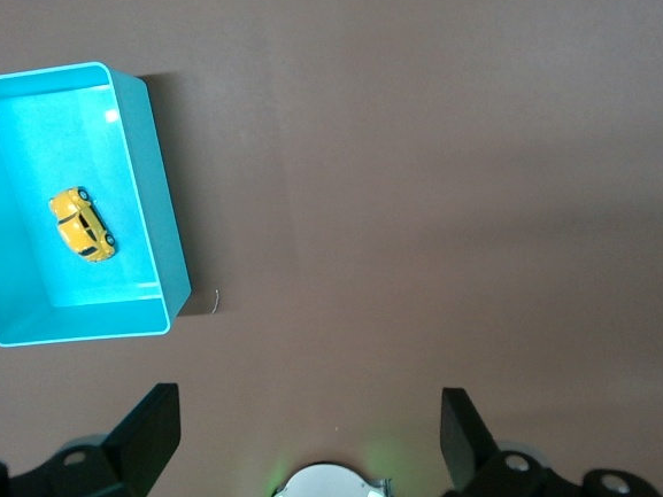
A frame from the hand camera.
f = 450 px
Operator: From this vantage point, how far off is the car at (83, 225)?
Robot: around 59.7 centimeters
Operator: Range to the spot at (498, 214)?
Robot: around 58.9 centimeters
Operator: What depth does the camera see the spot at (98, 17) at?
Robot: around 55.1 centimeters
